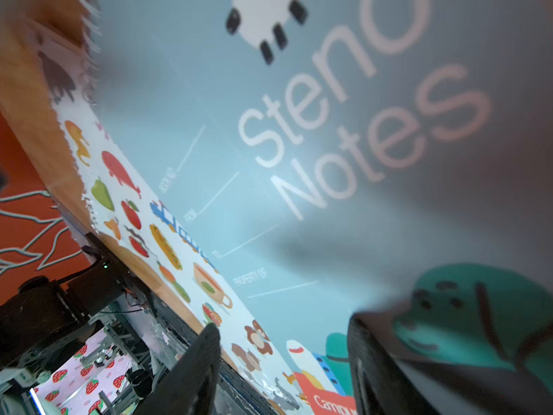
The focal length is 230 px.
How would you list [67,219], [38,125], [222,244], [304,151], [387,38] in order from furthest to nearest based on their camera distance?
[67,219] → [38,125] → [222,244] → [304,151] → [387,38]

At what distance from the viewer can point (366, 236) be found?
76 mm

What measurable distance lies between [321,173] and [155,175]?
104 mm

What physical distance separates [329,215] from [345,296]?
0.121ft

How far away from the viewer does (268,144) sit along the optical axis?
76 mm

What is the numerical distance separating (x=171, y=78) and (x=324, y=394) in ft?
0.60

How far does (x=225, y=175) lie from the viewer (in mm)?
96

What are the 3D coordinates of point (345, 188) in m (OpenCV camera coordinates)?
(0.021, -0.006, 0.071)

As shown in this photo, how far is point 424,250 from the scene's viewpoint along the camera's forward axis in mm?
67

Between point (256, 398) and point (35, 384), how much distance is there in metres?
0.30

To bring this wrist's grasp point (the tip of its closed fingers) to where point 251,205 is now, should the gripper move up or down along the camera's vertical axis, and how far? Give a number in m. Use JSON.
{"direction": "up", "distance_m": 0.050}

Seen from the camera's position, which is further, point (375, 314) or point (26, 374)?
point (26, 374)

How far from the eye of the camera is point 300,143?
7.0cm

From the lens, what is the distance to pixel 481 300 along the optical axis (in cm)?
6.4

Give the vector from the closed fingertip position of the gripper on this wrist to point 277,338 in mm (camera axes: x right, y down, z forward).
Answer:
(-3, 32, 59)

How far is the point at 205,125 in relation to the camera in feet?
0.29

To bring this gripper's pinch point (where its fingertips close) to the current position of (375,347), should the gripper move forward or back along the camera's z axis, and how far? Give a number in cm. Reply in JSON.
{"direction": "back", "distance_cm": 1.9}

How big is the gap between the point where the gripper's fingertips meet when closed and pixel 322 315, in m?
0.02

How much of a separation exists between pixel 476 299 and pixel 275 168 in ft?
0.23

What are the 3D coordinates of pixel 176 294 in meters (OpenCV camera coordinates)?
(-0.106, 0.087, 0.254)

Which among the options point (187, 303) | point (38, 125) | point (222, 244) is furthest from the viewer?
point (38, 125)

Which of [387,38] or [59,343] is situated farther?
[59,343]

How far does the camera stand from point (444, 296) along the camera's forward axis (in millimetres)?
70

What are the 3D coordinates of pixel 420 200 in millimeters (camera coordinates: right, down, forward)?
(39, -2, 62)

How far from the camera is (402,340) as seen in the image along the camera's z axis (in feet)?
0.29

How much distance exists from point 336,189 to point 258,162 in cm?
2.9

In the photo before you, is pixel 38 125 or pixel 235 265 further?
pixel 38 125
